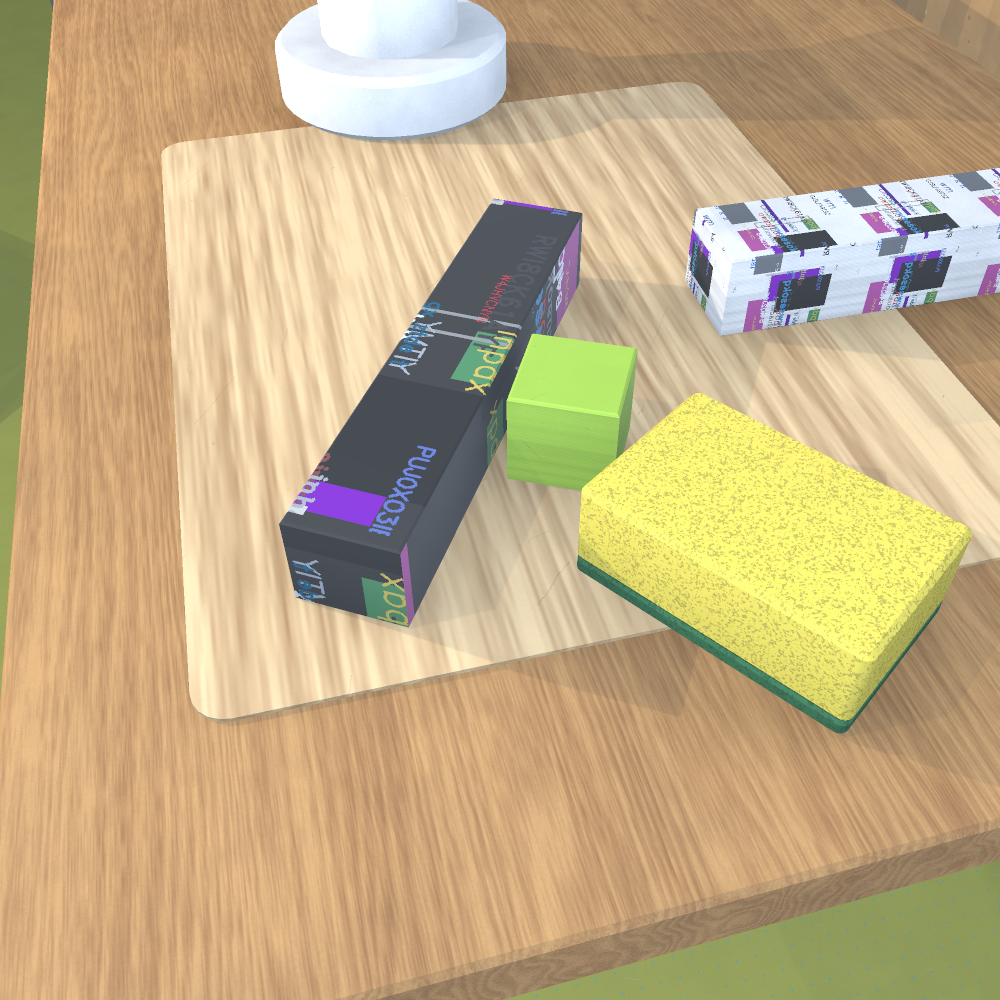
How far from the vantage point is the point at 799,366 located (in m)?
0.443

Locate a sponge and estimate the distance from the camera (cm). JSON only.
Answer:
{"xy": [769, 555], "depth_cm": 31.7}

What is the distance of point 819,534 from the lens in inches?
12.71

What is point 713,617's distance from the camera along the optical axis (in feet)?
1.073

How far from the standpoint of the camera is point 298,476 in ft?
1.309

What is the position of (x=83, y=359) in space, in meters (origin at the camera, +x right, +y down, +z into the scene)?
(-0.177, -0.060, 0.453)

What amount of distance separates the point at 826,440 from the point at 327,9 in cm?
36.5

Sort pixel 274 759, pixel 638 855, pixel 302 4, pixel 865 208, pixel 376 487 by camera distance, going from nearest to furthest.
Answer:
pixel 638 855, pixel 274 759, pixel 376 487, pixel 865 208, pixel 302 4

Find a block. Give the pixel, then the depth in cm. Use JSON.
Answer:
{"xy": [568, 410], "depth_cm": 36.5}

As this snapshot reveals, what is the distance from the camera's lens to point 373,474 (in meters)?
0.345

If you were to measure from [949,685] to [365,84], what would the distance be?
41.7 cm

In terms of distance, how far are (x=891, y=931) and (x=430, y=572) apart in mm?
814

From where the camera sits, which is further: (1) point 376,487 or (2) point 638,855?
(1) point 376,487

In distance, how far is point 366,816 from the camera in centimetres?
30.3

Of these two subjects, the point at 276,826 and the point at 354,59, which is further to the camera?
the point at 354,59

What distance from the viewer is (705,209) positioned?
0.459 m

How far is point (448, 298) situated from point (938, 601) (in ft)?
0.684

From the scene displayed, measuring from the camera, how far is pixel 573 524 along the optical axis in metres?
0.380

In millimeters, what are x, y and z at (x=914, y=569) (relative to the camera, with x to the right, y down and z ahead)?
(122, 20, 313)
